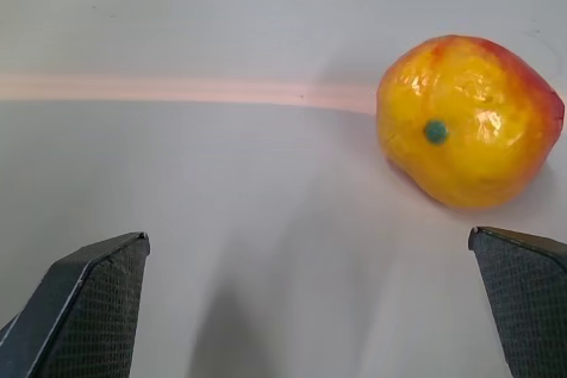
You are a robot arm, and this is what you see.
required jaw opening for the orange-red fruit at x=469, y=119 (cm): 5.9
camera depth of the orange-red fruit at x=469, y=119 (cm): 14.5
